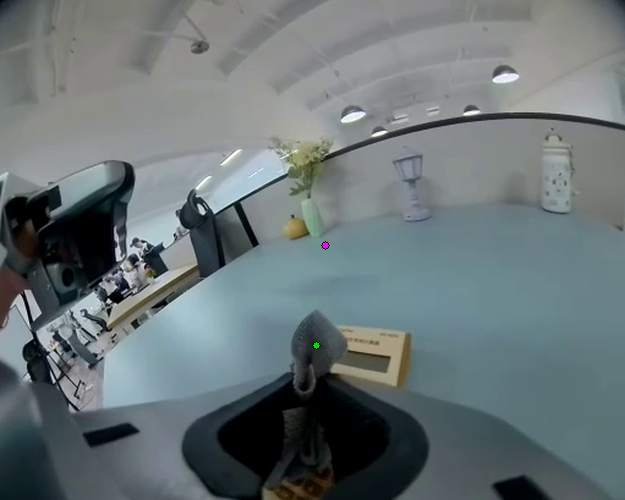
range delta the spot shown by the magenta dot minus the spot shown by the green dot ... 41 centimetres
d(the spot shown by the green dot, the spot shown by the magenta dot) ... 41 centimetres
